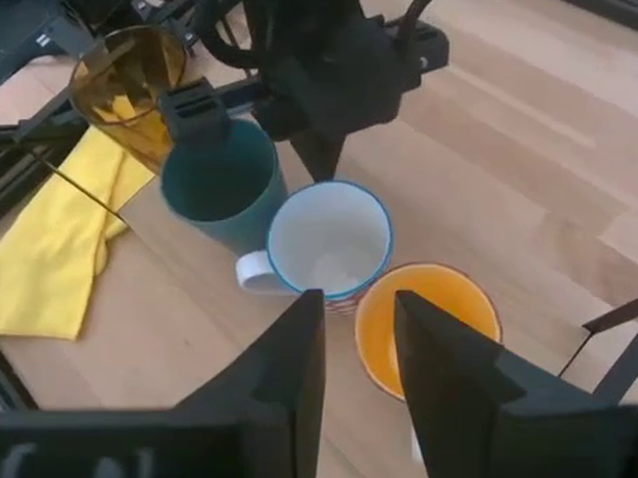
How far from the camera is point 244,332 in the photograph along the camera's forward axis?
17.48 inches

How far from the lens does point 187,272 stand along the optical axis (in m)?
0.482

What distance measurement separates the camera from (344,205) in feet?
1.031

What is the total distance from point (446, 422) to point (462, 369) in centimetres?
1.3

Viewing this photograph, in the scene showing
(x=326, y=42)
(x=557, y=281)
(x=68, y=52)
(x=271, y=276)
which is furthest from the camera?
(x=68, y=52)

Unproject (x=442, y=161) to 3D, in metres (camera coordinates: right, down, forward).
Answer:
(0.129, -0.081, 0.474)

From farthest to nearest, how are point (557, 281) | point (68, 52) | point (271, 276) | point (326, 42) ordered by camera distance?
point (68, 52) > point (557, 281) > point (271, 276) > point (326, 42)

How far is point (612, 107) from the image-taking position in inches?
18.11

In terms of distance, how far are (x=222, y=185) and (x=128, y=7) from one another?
1.012ft

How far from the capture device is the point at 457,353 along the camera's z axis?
0.234 feet

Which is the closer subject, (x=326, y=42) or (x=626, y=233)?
(x=326, y=42)

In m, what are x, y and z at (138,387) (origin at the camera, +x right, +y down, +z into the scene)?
(-0.176, 0.145, 0.445)

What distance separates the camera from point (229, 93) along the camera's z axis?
271 millimetres

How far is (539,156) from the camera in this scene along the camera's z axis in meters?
0.455

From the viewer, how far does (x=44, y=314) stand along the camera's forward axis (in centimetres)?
48.8

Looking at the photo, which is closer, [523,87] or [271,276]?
[271,276]

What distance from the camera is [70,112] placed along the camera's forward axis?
55.4 cm

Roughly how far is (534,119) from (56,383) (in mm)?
564

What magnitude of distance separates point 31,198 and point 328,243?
0.446m

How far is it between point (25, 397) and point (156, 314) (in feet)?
0.507

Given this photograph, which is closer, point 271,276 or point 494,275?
point 271,276

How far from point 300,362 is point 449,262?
0.383 m

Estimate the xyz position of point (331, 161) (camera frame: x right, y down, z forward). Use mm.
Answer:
(9, -54, 321)
